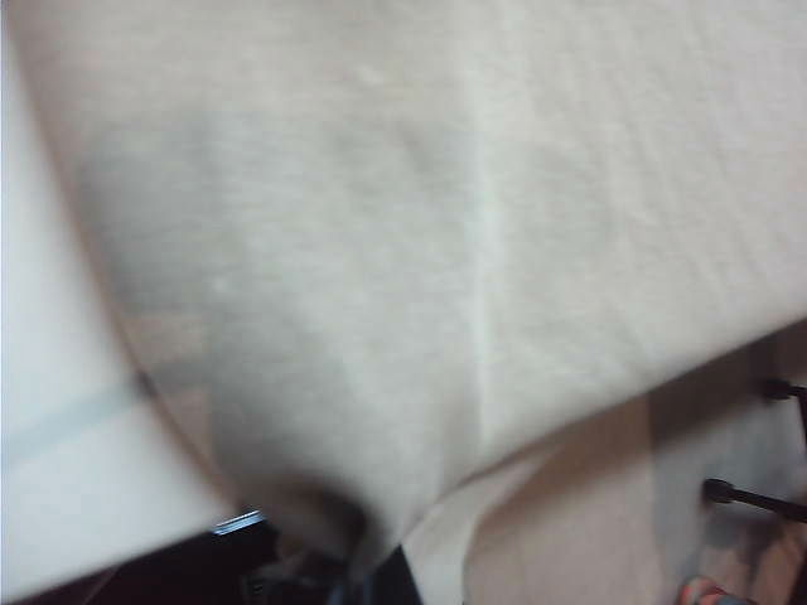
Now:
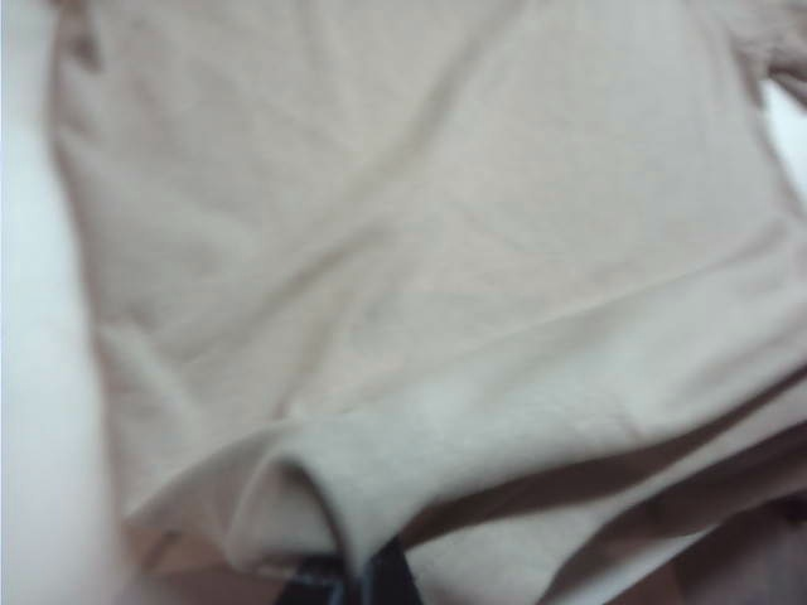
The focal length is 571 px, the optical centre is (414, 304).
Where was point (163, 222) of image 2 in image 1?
out of view
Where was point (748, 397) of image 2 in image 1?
out of view
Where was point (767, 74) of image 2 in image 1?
out of view
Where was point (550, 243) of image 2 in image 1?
out of view
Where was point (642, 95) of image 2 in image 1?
out of view
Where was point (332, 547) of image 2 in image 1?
on the gripper
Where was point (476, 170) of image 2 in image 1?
out of view
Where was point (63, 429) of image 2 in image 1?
out of view
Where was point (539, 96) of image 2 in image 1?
out of view
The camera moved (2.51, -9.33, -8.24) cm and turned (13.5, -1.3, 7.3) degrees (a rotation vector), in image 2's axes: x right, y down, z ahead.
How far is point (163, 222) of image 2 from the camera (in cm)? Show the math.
Same point in image 1: out of view, so can't triangulate
Depth by eye: about 20.2 cm
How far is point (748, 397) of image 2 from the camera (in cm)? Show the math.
Same point in image 1: out of view, so can't triangulate
Depth by eye: about 29.0 cm
